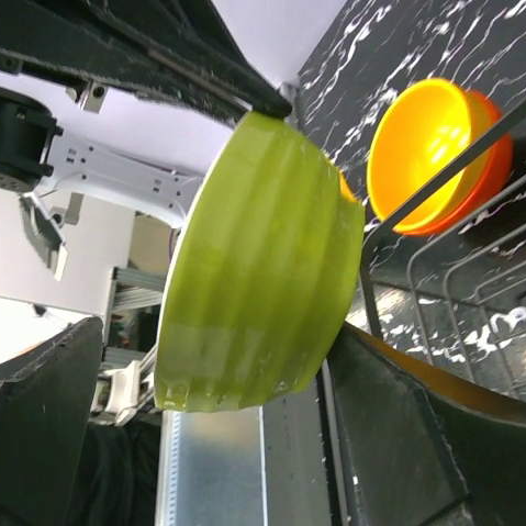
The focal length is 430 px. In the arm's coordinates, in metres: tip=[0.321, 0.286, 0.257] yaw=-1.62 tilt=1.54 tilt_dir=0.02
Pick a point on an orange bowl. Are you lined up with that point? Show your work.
Orange bowl: pixel (495, 172)
Where the gripper would land if lowered vertically: right of the image
Gap right in the image ≈ 0.028 m (as if seen from straight overhead; perspective puts the point's pixel left of the landing spot)
Gap up in the image ≈ 0.148 m
Image right, in the arm's axes = (cos(yaw), sin(yaw)) = (cos(-1.62), sin(-1.62)) = (-0.049, -0.999)
Image up, in the arm's axes = (-sin(yaw), cos(yaw)) = (0.999, -0.049)
Move = gap right × image right + gap up × image up = 0.028 × (-0.049, -0.999) + 0.148 × (0.999, -0.049) = (0.146, -0.035) m
New position = tip + move = (0.321, 0.286) + (0.146, -0.035) = (0.467, 0.251) m
Length of the move = √(0.146² + (-0.035)²) = 0.150 m
Lined up (within 0.02 m)? 0.150 ≥ 0.02, so no
